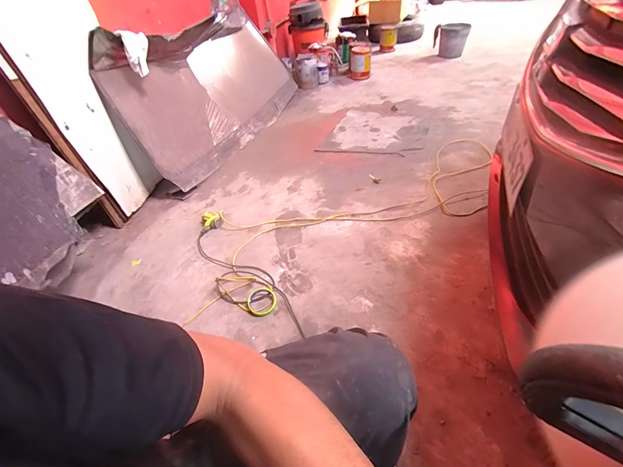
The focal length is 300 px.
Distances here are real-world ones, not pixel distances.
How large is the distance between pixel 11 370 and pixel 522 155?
766 mm

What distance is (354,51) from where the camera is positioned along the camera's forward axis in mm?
2451

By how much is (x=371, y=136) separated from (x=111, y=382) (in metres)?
1.79

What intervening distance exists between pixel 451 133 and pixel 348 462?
186.6 centimetres

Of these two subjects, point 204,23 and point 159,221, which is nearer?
point 159,221

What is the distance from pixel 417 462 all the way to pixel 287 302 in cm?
52.2

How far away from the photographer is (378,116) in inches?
78.27

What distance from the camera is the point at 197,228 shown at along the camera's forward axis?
127.7 centimetres

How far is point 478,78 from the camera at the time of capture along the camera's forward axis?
2358 mm

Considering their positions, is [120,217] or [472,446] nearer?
[472,446]

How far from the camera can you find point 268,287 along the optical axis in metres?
1.00

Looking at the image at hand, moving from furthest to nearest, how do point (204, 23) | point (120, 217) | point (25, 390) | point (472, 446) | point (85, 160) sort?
1. point (204, 23)
2. point (120, 217)
3. point (85, 160)
4. point (472, 446)
5. point (25, 390)

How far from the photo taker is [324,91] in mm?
2316

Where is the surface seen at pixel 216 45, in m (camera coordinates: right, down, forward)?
(-0.587, -1.171, 1.844)

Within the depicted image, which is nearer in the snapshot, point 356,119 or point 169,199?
point 169,199

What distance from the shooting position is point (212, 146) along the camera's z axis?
1674 millimetres

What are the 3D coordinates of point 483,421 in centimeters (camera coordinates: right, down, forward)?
(39.2, 42.8, 67.6)

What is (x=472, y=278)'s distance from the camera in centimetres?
97.2

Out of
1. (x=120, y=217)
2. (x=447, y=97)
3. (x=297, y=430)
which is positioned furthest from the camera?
(x=447, y=97)

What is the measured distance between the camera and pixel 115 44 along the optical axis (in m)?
1.23

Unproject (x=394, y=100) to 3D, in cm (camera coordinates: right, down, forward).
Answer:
(60.5, -97.6, 216.7)

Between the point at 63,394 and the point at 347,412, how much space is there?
0.22m

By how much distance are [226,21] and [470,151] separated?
1692mm
